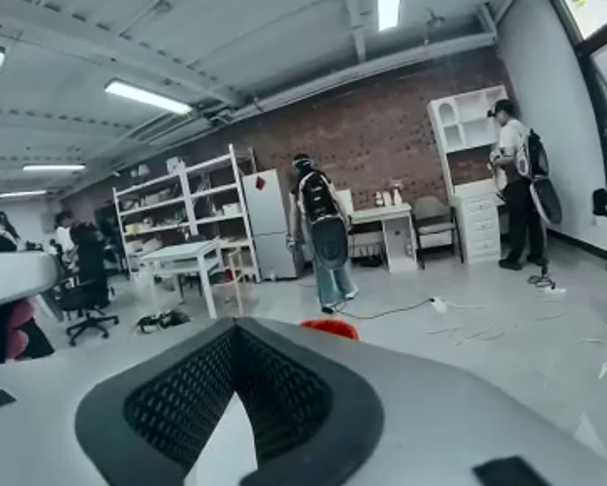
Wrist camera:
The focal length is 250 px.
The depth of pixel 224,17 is 61.9 inches.
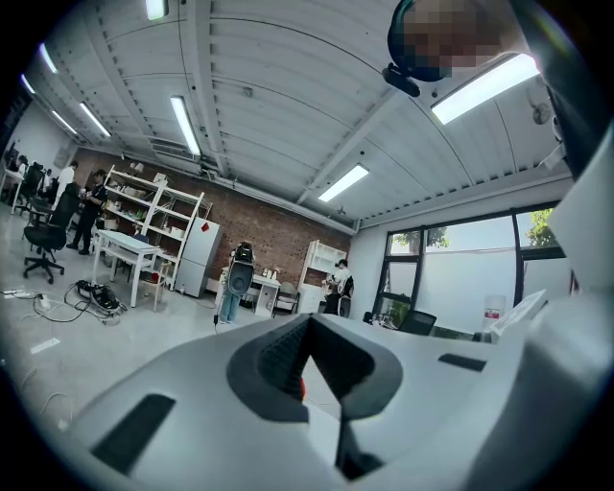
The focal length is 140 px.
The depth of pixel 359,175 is 68.3 inches.
